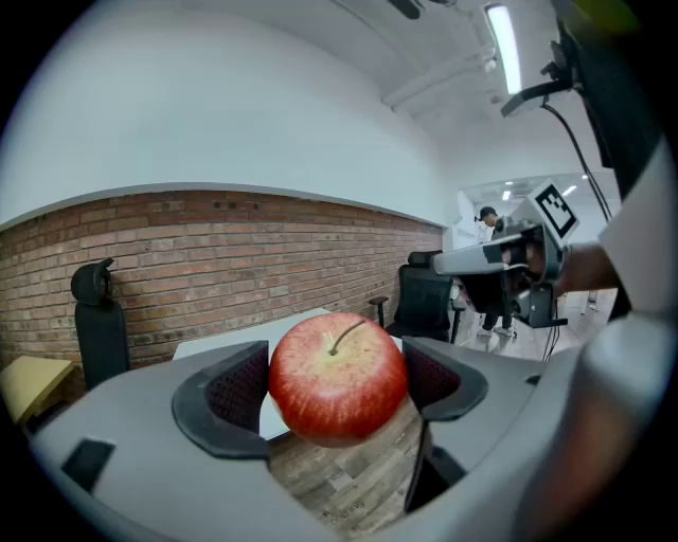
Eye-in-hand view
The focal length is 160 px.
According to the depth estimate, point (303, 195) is 808 millimetres from the camera.
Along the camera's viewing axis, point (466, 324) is 1749 millimetres out.
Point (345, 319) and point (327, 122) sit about 1219 millimetres from each other.
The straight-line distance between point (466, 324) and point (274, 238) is 2439 millimetres.
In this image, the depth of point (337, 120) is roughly 863 millimetres.
